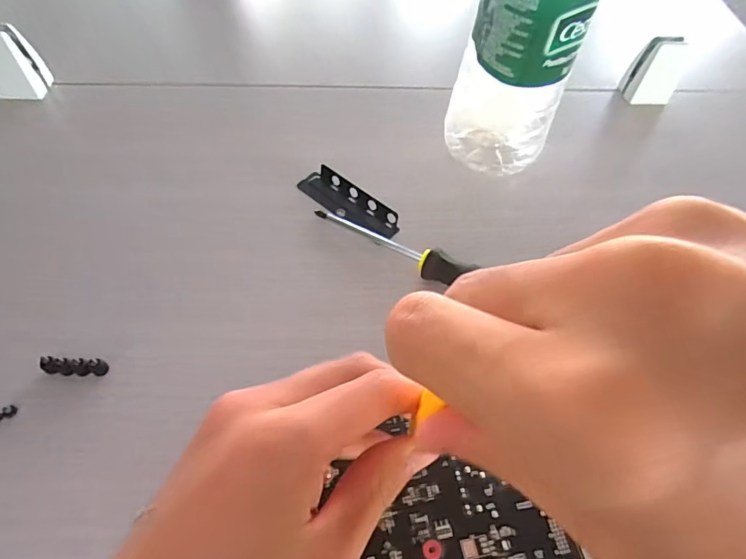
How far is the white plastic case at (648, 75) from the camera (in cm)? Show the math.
Endpoints: (676, 36), (635, 105)
Physical size ~ 8.0 cm
Size in the image = sqrt((676 - 635)**2 + (105 - 36)**2) = 80 px
Focal length ~ 470 px
Depth = focal length * physical size / size in the image = 470 * 8.0 / 80 = 47.0 cm
